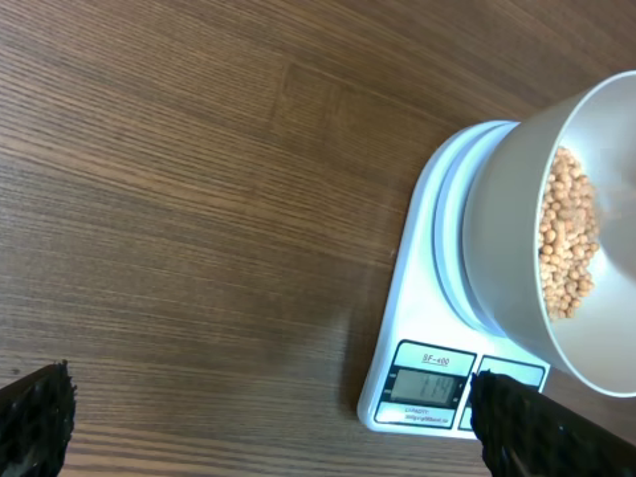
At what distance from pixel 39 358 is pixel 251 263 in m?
0.12

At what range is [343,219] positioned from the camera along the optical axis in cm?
26.7

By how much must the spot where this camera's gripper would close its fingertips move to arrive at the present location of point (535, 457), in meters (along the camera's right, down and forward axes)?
(0.048, 0.006, -0.014)

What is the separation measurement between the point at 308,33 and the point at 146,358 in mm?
205

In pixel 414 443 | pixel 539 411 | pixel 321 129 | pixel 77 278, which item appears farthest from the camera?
pixel 414 443

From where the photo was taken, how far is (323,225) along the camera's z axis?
261 millimetres

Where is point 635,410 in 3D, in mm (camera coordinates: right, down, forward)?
(286, 156, 410)

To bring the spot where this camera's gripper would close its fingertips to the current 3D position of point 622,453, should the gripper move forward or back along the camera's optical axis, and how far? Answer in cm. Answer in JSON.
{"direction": "back", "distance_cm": 3.0}

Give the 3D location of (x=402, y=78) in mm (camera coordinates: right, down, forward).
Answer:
(54, -104, 285)

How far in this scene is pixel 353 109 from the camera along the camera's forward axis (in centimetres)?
26.9

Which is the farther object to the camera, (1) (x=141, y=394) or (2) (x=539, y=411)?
(1) (x=141, y=394)

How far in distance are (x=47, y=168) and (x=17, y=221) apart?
2.8cm

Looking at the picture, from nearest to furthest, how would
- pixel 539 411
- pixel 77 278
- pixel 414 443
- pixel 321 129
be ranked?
1. pixel 539 411
2. pixel 77 278
3. pixel 321 129
4. pixel 414 443

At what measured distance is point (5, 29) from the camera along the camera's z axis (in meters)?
0.18

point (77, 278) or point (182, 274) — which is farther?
point (182, 274)

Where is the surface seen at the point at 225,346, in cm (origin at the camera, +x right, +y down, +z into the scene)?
(-5.1, 6.0, 23.6)

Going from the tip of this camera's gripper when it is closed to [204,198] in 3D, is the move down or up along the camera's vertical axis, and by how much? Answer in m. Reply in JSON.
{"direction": "up", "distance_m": 0.056}

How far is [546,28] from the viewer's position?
13.57 inches

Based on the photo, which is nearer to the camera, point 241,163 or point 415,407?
point 241,163

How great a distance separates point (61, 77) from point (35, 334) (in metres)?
0.12

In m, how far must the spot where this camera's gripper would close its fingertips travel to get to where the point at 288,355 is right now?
0.16

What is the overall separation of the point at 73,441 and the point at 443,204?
0.774ft

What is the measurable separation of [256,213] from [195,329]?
0.235 ft

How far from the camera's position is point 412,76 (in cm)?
28.8

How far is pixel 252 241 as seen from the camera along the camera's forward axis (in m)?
0.24

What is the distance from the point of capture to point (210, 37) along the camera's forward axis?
0.23 meters

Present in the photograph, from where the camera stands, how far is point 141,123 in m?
0.21
